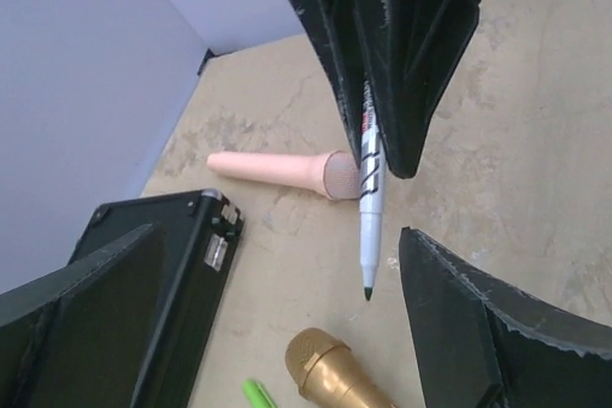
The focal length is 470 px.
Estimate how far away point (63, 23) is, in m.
0.63
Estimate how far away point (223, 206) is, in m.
0.49
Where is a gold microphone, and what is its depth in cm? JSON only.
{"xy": [325, 371], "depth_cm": 33.2}
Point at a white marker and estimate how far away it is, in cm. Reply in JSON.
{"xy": [374, 158], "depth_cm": 18.7}
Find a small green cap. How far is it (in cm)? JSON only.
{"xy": [264, 407], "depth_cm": 37.6}
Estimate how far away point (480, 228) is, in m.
0.39
